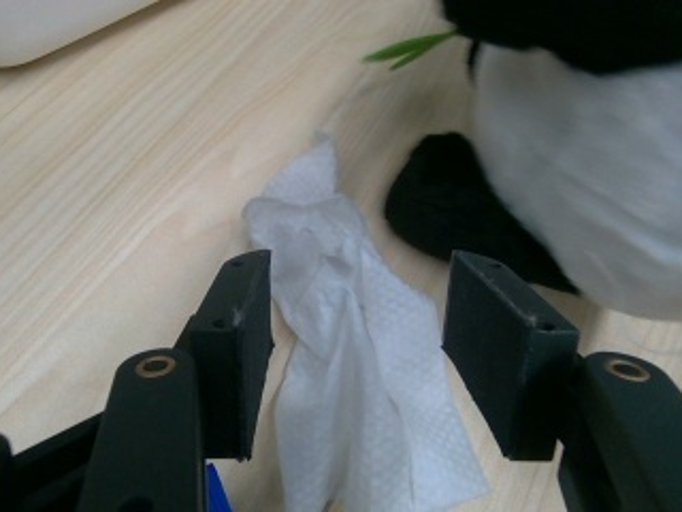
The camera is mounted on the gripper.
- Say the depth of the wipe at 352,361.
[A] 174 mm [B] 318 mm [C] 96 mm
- A
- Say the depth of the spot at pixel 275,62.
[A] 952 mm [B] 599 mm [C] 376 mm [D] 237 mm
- D
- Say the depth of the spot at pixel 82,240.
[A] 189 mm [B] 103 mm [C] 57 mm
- A
